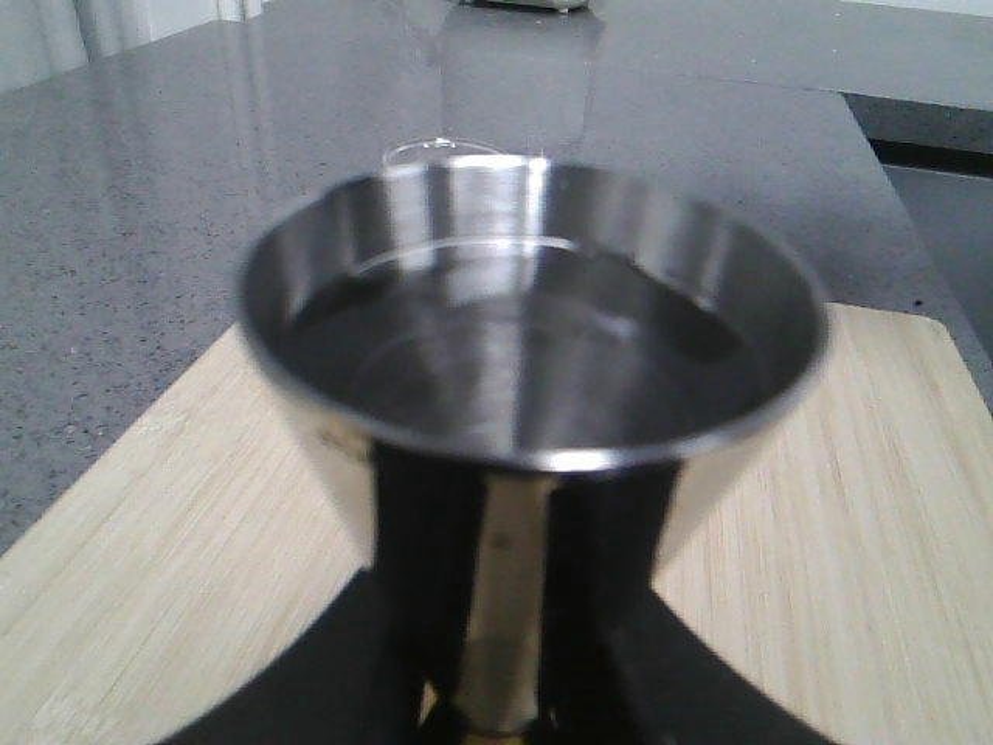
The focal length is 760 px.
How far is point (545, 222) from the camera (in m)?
0.09
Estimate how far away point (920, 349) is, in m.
0.31
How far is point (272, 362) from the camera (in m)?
0.06
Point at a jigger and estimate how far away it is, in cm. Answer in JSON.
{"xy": [529, 357], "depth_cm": 9.3}
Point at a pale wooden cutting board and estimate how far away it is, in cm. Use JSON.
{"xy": [835, 578], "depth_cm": 21.0}
